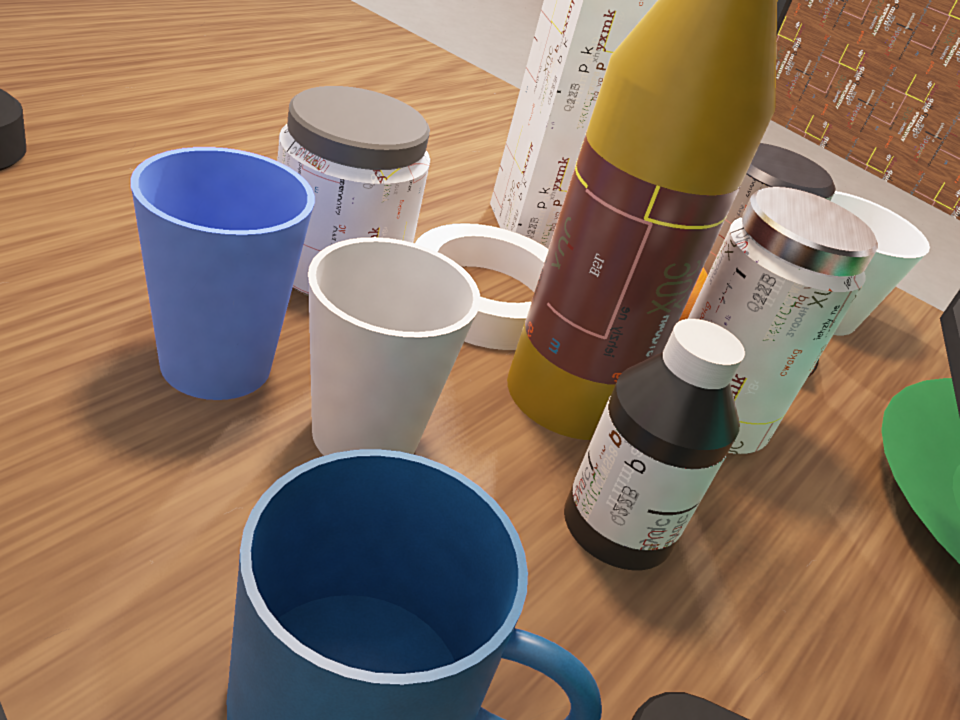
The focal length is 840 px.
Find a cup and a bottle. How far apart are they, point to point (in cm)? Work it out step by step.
Cup: pixel (219, 271), depth ~ 35.8 cm
Bottle: pixel (657, 448), depth ~ 34.6 cm
Gap in the image plane ~ 19.8 cm
Depth gap = 35.8 - 34.6 = 1.2 cm
Total distance = sqrt(gap in the image plane**2 + depth gap**2) = sqrt(19.8**2 + 1.2**2) = 19.8 cm
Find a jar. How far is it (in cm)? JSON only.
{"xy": [782, 297], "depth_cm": 40.6}
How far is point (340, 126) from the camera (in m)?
0.447
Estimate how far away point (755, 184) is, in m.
0.490
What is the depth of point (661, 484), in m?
0.355
